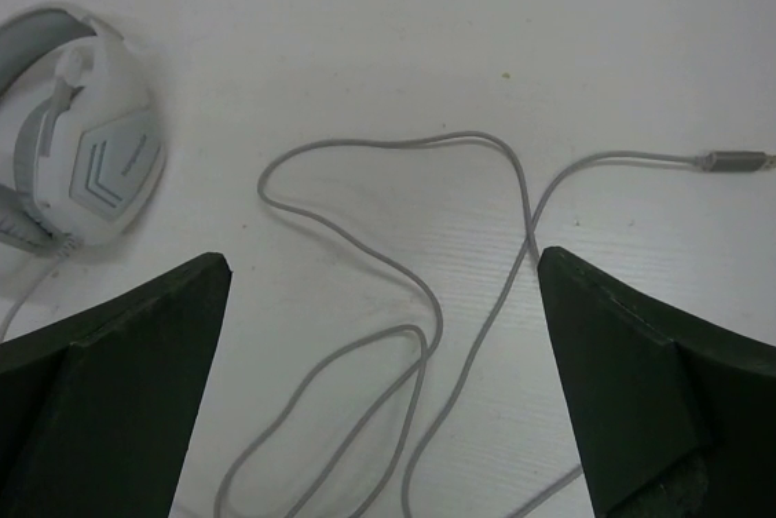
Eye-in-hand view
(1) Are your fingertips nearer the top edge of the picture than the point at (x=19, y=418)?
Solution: yes
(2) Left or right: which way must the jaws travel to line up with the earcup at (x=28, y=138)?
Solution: left
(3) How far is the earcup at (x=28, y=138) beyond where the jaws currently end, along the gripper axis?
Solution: 17.6cm
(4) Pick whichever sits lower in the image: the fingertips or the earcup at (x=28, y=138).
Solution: the fingertips
